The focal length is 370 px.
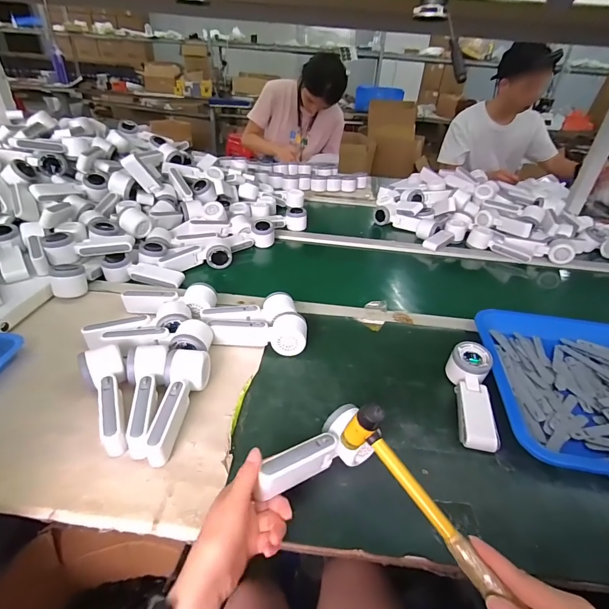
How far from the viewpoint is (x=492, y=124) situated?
5.645 feet

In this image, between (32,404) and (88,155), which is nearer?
(32,404)

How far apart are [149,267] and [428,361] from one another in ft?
1.946

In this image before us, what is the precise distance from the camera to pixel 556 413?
538 millimetres

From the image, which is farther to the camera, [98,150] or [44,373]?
[98,150]

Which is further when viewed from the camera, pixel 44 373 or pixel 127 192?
pixel 127 192

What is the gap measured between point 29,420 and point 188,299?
282mm

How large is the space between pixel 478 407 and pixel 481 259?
616mm

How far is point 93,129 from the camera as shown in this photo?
3.613ft

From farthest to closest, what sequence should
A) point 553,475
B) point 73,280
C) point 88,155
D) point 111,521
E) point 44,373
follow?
point 88,155
point 73,280
point 44,373
point 553,475
point 111,521

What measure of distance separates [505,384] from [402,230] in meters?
0.653

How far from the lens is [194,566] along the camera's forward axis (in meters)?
0.310

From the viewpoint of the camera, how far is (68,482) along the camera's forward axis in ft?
1.404

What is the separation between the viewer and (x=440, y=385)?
0.597m

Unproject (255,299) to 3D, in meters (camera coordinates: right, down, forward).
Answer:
(-0.098, -0.009, 0.726)

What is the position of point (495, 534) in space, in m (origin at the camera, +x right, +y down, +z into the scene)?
(0.211, 0.254, 0.404)

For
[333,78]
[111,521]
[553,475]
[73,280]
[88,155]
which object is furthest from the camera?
[333,78]

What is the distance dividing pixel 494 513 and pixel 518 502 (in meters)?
0.041

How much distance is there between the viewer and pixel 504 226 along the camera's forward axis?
1.055 m

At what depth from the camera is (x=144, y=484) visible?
1.391ft

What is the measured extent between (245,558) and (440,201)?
40.51 inches

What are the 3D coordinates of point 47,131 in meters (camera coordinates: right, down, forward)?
(-0.685, -0.460, 0.972)

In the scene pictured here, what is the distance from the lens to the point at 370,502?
43.0 cm
